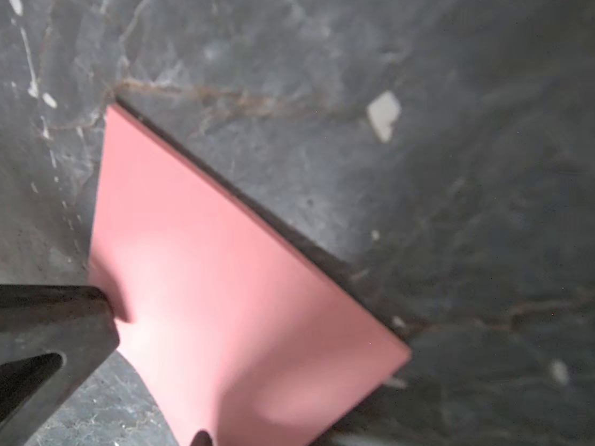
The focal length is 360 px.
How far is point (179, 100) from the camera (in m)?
0.072
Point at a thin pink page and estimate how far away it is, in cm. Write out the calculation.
Pixel: (256, 352)
Opposite edges: (100, 180), (317, 436)
Apparent size = sqrt((317 - 100)**2 + (436 - 180)**2) = 336 px
Physical size ~ 8.0 cm
Depth = focal length * physical size / apparent size = 360 * 8.0 / 336 = 8.6 cm
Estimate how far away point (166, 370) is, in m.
0.112
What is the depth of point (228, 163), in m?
0.072
